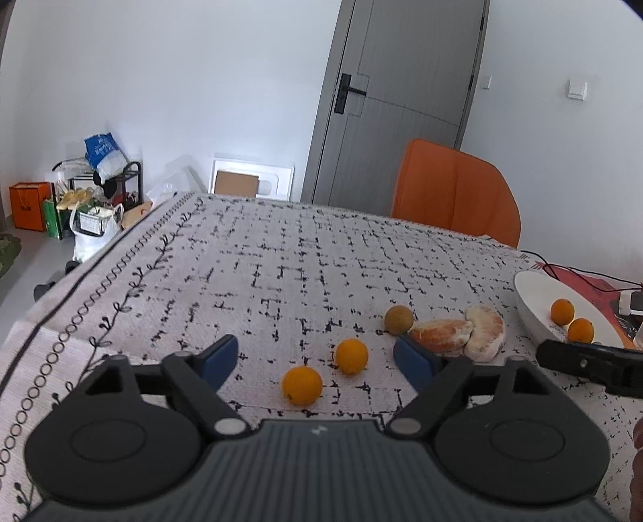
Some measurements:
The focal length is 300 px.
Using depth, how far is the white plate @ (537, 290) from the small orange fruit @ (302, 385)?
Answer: Approximately 364 millimetres
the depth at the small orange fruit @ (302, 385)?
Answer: Approximately 169 millimetres
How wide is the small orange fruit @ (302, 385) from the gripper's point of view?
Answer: Approximately 25 millimetres
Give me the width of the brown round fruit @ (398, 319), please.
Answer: Approximately 27 millimetres
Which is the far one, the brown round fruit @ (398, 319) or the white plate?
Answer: The white plate
